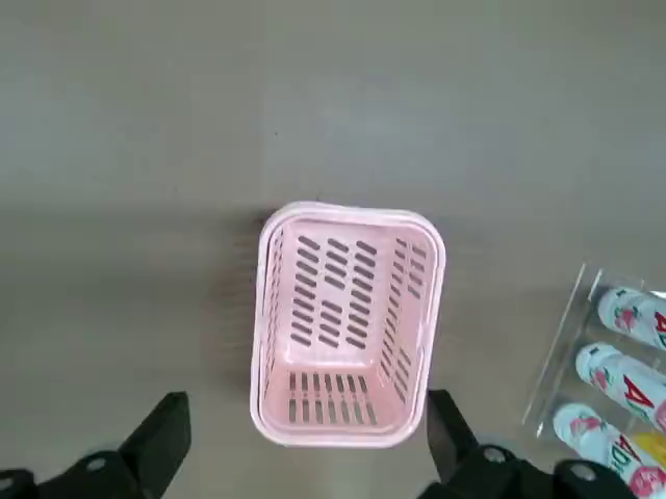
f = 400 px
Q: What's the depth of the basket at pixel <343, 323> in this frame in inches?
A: ~23.5 inches
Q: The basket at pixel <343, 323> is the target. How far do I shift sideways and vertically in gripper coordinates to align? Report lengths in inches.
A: 0.8 inches to the right, then 4.1 inches down
